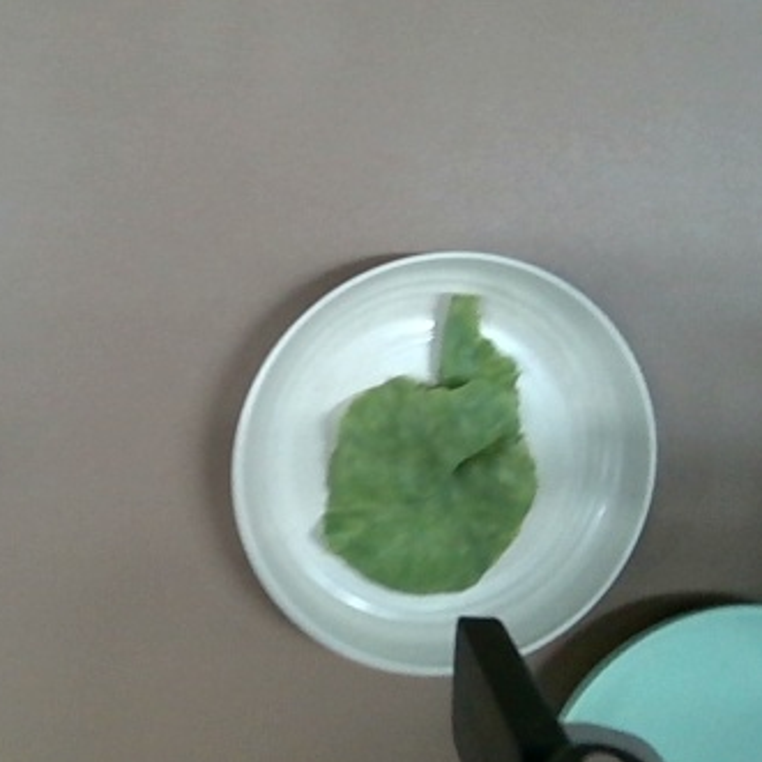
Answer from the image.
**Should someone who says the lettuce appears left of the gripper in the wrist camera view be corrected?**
yes

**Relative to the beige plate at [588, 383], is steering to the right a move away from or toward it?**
toward

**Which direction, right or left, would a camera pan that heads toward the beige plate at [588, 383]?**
right

